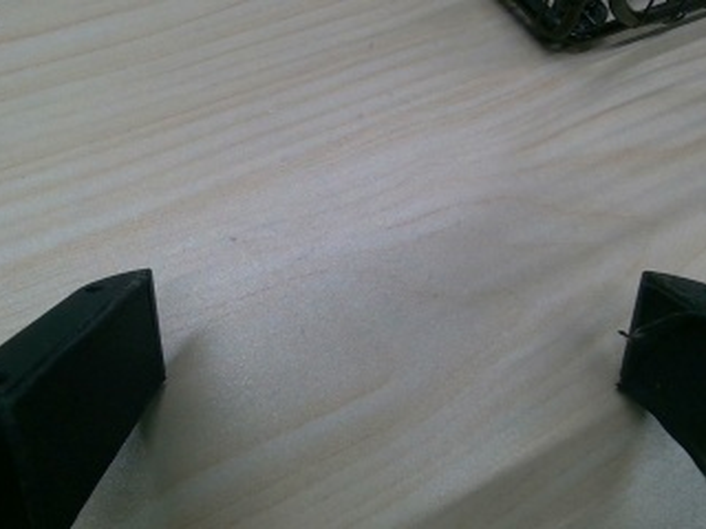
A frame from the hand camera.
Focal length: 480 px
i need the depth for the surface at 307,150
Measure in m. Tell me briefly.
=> Approximately 0.12 meters.
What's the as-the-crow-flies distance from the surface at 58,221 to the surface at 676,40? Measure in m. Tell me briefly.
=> Approximately 0.18 meters.
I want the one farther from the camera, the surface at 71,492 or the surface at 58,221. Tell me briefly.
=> The surface at 58,221 is the more distant one.
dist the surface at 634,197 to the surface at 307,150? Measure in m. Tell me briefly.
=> Roughly 0.08 meters in a straight line.
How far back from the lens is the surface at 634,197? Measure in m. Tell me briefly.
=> 0.12 meters, roughly.
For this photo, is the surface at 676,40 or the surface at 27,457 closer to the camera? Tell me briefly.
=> The surface at 27,457.
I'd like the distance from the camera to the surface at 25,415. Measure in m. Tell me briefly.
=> It's 0.06 meters away.
